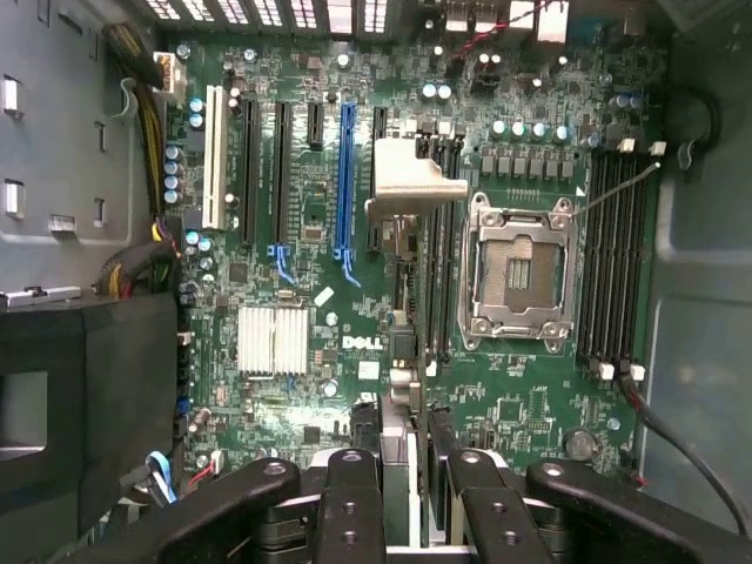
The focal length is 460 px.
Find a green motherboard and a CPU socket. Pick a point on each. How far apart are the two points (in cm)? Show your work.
Green motherboard: at (515, 394), depth ~ 30.7 cm
CPU socket: at (518, 252), depth ~ 29.8 cm
Gap across the image ~ 9.4 cm
Depth gap = 30.7 - 29.8 = 0.9 cm
Distance = sqrt(gap across the image**2 + depth gap**2) = sqrt(9.4**2 + 0.9**2) = 9.4 cm
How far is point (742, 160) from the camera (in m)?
0.242
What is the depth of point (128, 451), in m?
0.223
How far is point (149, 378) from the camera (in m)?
0.241
